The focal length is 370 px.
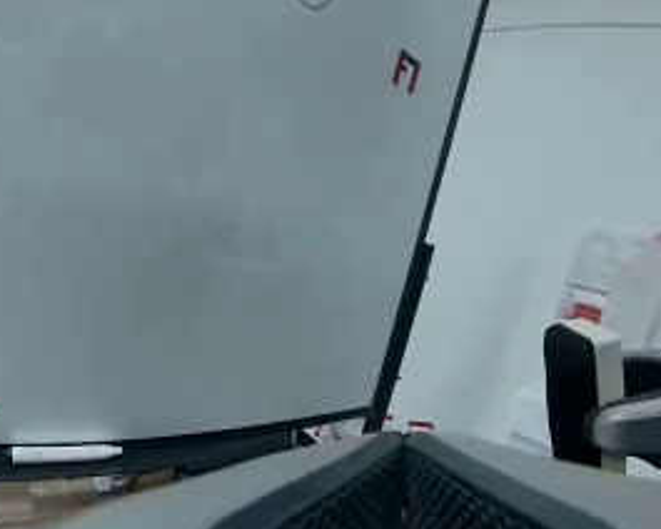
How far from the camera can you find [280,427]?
0.550m

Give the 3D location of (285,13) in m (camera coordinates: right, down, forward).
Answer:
(-0.063, -0.295, 0.401)

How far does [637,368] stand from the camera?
216mm

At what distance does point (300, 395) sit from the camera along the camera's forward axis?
1.842 ft

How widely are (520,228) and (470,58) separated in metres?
0.790

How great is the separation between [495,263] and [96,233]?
123.8cm

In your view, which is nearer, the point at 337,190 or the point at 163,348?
the point at 163,348

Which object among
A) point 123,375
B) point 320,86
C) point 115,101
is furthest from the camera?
point 320,86

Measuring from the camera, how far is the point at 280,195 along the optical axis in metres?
0.462

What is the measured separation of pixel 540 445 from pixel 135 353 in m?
0.953

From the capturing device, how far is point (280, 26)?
1.319 ft

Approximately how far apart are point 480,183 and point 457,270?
357mm

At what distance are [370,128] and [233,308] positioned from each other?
307mm

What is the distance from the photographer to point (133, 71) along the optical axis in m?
0.331

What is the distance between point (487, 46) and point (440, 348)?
1.314 meters

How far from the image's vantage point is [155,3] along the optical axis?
1.055 feet

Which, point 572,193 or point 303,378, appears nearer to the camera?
point 303,378

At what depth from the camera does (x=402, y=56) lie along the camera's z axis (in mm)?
518

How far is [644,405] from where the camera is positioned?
16.3 centimetres

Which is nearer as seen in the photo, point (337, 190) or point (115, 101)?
point (115, 101)

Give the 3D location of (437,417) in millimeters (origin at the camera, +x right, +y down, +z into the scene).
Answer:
(401, 604, 1365)

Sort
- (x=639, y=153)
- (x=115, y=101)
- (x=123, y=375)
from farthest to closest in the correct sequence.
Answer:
(x=639, y=153) → (x=123, y=375) → (x=115, y=101)

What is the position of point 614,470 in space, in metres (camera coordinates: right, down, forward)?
(0.180, 0.140, 0.185)
